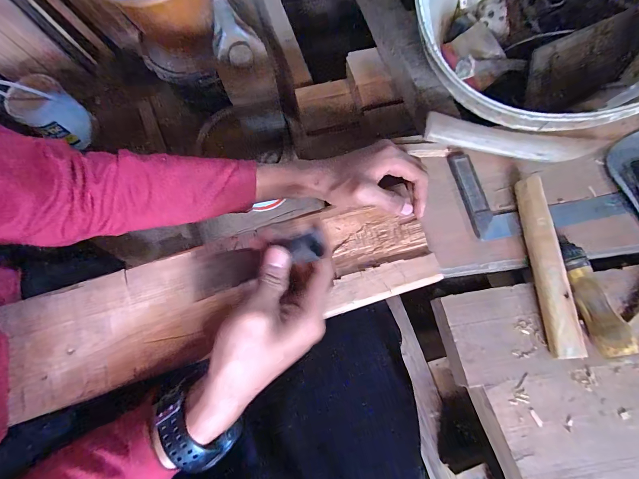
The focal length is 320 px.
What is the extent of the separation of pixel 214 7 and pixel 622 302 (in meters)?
0.84

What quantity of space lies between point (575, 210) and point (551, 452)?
271 millimetres

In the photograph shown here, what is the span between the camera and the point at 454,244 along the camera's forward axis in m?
0.37

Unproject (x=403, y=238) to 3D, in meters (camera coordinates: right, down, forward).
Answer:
(0.094, -0.001, 0.355)

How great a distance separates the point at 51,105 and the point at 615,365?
1.54 metres

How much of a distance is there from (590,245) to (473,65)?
0.840 ft

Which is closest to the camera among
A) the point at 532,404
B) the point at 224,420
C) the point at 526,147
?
the point at 224,420

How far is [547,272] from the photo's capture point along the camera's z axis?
13.57 inches

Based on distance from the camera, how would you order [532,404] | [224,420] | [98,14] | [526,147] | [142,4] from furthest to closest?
[98,14] > [142,4] > [526,147] > [532,404] > [224,420]

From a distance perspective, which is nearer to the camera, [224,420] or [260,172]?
[224,420]

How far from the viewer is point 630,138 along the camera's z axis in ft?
1.35

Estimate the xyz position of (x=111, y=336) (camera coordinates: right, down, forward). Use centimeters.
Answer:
(-21.2, 9.9, 32.3)

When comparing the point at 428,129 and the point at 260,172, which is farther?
the point at 428,129

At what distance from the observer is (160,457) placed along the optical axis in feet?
0.77

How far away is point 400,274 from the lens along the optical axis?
33.9cm

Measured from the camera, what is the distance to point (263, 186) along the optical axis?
0.35 metres

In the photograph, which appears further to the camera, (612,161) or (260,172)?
(612,161)

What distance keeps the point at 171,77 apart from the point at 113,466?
912mm

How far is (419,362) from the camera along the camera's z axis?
1.759 feet

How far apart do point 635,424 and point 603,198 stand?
25.0 centimetres

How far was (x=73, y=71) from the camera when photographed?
1222 mm

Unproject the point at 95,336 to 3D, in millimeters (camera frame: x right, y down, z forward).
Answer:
(-228, 99, 323)

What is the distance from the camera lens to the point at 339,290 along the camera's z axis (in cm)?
33.3
